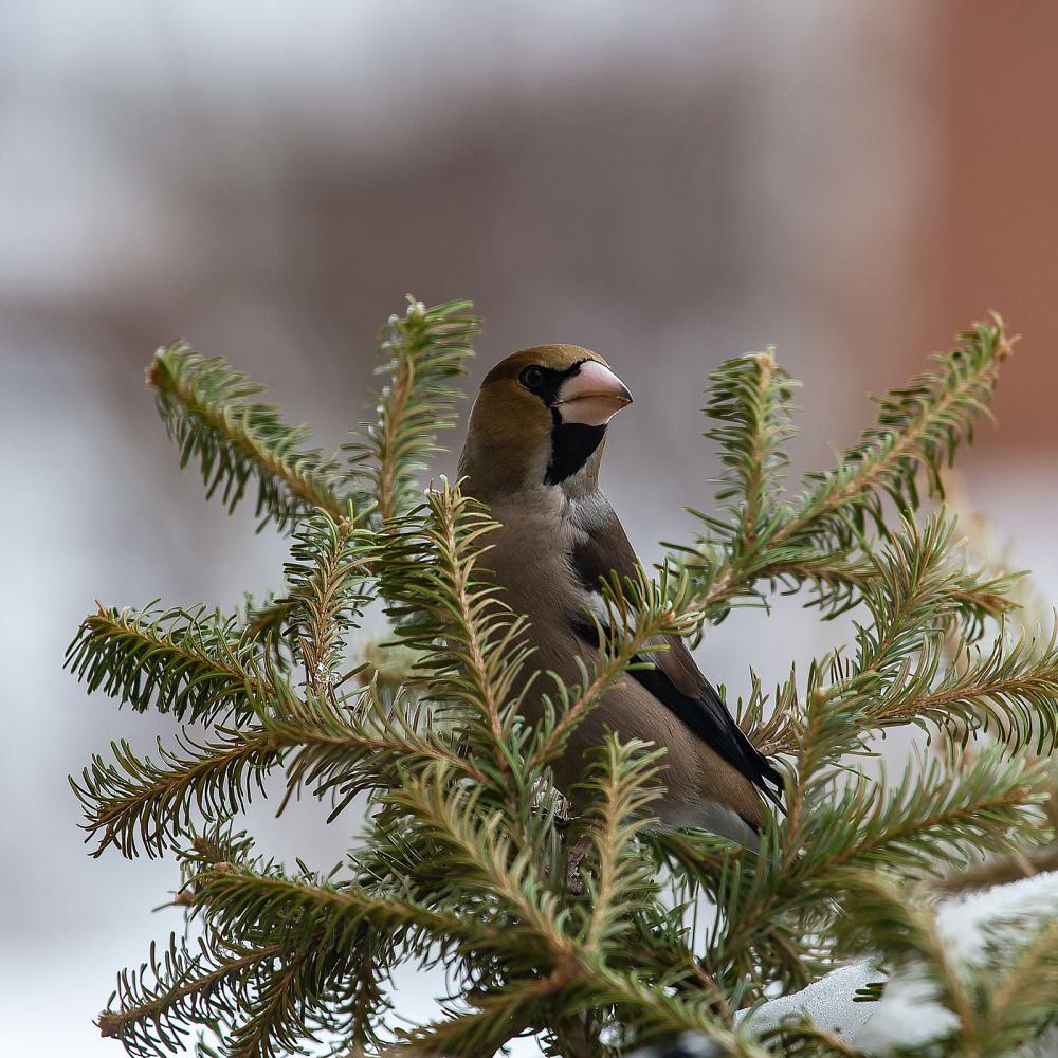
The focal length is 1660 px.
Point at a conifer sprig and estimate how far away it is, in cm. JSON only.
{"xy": [414, 400], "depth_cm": 43.4}
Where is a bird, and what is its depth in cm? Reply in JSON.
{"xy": [568, 577], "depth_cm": 43.8}
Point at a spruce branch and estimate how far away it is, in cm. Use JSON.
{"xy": [854, 480], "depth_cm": 42.1}
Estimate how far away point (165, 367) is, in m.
0.42
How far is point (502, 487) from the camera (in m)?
0.47
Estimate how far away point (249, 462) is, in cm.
43.4
